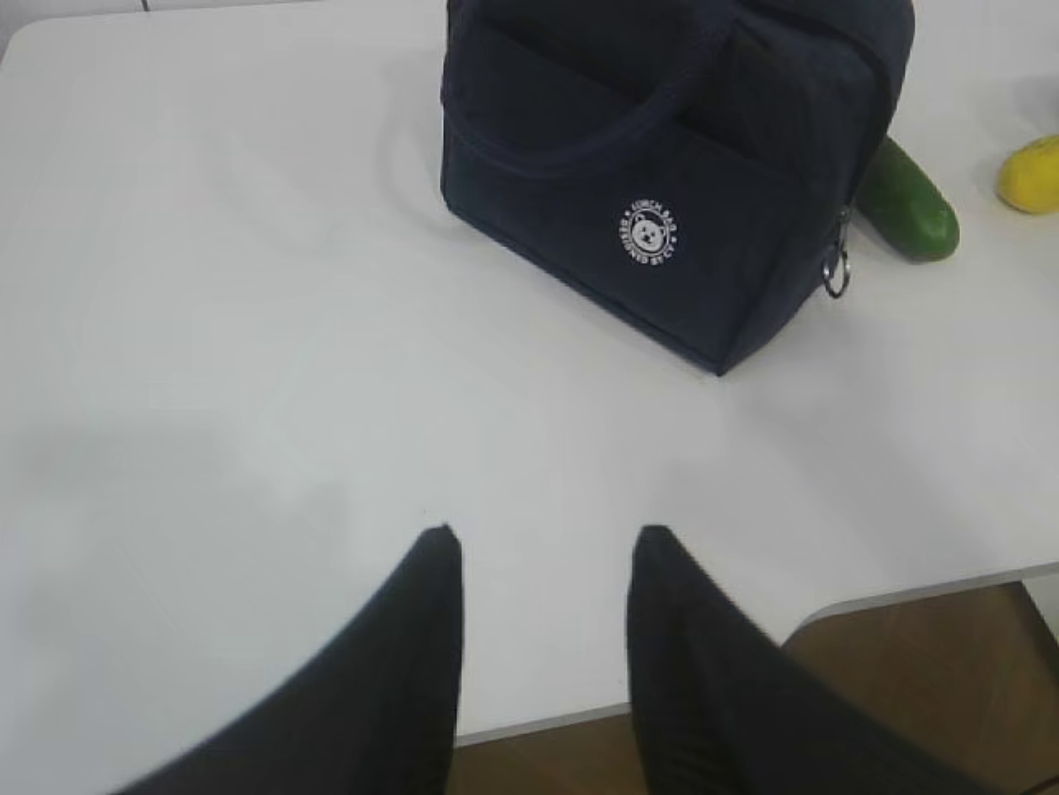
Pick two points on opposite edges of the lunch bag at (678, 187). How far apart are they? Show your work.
Physical size ≈ 23.8 cm
Edge pixels: (442, 187), (856, 187)
Apparent size = 856 − 442 = 414 px
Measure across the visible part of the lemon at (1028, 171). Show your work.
Physical size ≈ 4.2 cm
Edge pixels: (1028, 146), (1028, 212)
Apparent size = 212 − 146 = 66 px
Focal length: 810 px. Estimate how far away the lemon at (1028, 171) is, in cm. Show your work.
Distance from the camera = focal length × physical size ÷ apparent size = 810 × 4.2 ÷ 66 = 51.5 cm
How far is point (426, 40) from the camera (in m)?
0.644
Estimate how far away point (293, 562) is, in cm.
37.3
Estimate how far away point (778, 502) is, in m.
0.401
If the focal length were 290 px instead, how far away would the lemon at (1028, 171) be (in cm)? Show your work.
Distance from the camera = focal length × physical size ÷ apparent size = 290 × 4.2 ÷ 66 = 18.5 cm
